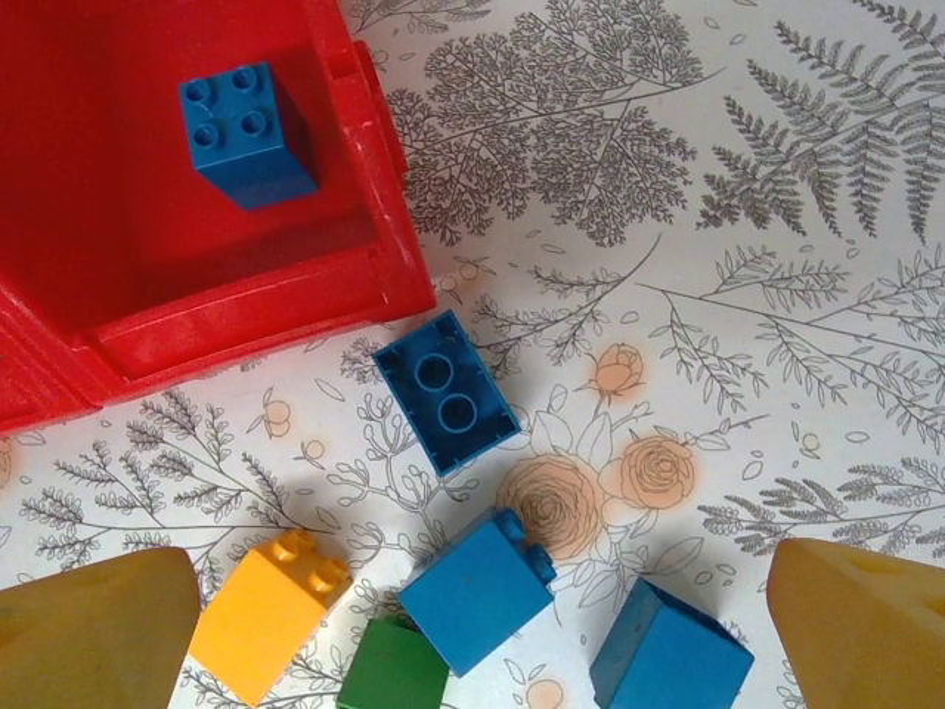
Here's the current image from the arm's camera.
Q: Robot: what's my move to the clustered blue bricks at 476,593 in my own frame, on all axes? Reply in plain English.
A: 0.0 inches left, 2.8 inches down and 2.4 inches forward in the gripper frame.
